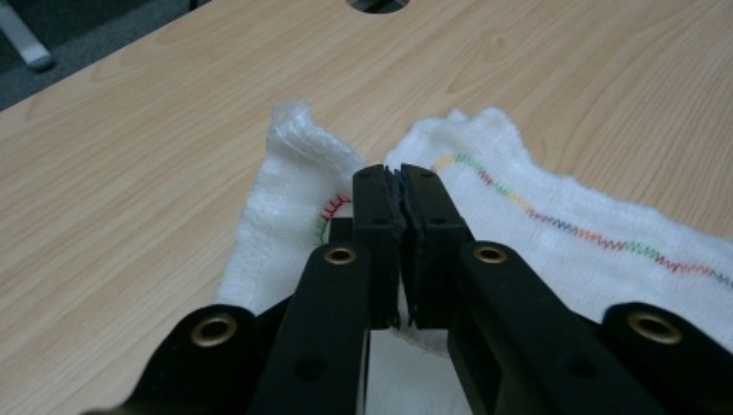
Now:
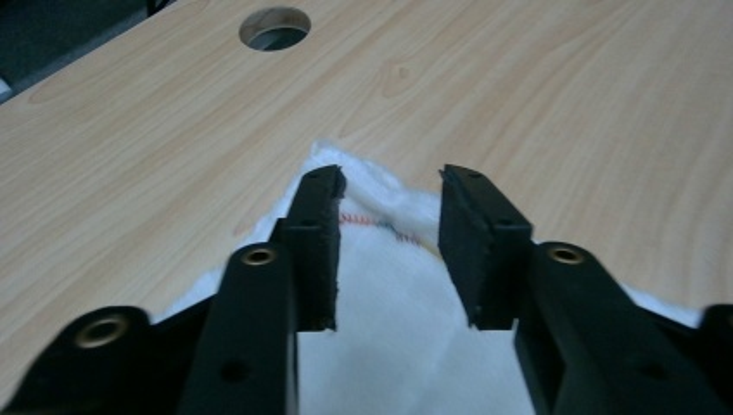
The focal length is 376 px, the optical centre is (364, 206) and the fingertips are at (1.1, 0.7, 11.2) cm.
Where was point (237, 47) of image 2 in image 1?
[344, 8]
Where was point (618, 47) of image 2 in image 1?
[700, 33]
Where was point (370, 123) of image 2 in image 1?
[476, 82]
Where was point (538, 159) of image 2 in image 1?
[630, 124]
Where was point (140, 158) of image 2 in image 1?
[266, 96]
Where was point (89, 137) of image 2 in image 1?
[216, 75]
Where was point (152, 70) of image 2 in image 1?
[268, 22]
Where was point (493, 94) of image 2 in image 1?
[585, 66]
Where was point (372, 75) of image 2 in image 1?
[473, 42]
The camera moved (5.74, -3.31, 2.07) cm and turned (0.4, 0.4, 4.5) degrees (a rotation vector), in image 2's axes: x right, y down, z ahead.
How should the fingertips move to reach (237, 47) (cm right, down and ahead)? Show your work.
In image 1: (344, 8)
Lens distortion: small
With the camera's turn undone = (344, 8) rotated by (-0.4, -0.4, -4.5) degrees = (326, 14)
Disparity in x = 326 - 237 = 89 px
Pixels from centre = 326 - 364 = -38 px
Depth = (focal length · move right - pixels from centre · move ahead) / disparity = (376 · 5.74 - (-38) · 2.07) / 89 = (2158.24 - (-78.66)) / 89 = 2236.9 / 89 = 25.1 cm
Right of the camera ≈ -8.6 cm
Down from the camera ≈ -10.8 cm
Offset = (right, down, depth) - fingertips = (-8.6, -10.8, 25.1) - (1.1, 0.7, 11.2) = (-9.7, -11.5, 13.9) cm
Between the fingers? no
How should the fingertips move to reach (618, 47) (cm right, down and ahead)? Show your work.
In image 1: (700, 33)
Lens distortion: small
With the camera's turn undone = (700, 33) rotated by (-0.4, -0.4, -4.5) degrees = (680, 12)
Disparity in x = 680 - 618 = 62 px
Pixels from centre = 680 - 364 = 316 px
Depth = (focal length · move right - pixels from centre · move ahead) / disparity = (376 · 5.74 - 316 · 2.07) / 62 = (2158.24 - 654.12) / 62 = 1504.12 / 62 = 24.3 cm
Right of the camera ≈ 16.6 cm
Down from the camera ≈ -10.5 cm
Offset = (right, down, depth) - fingertips = (16.6, -10.5, 24.3) - (1.1, 0.7, 11.2) = (15.5, -11.2, 13.1) cm
Between the fingers? no
